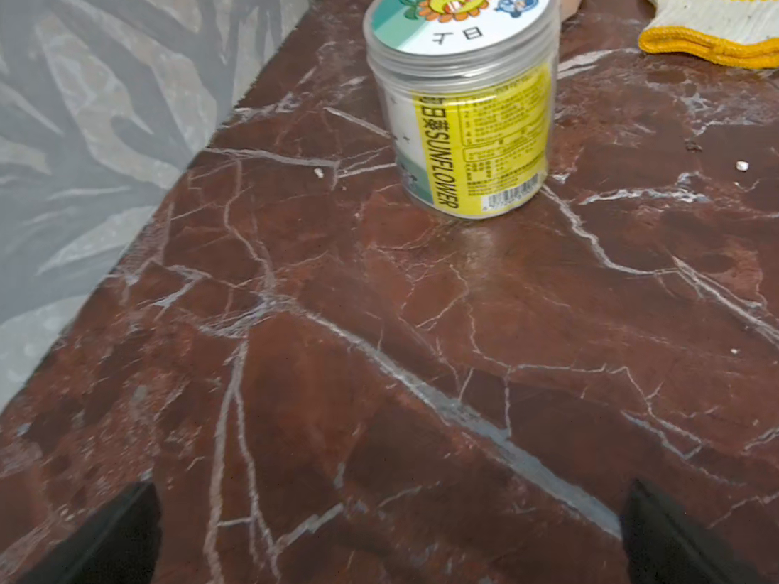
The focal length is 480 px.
What planar nudge makes the fingers point straight at the can?
Jog 1.2 in to the right and 2.0 in up.
Along the tool's pointing axis, how far past the tip is the can?
Approx. 5.0 in.
